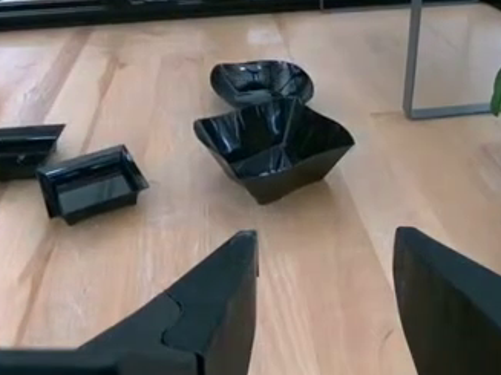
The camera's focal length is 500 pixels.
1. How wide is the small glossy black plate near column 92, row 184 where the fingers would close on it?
about 0.06 meters
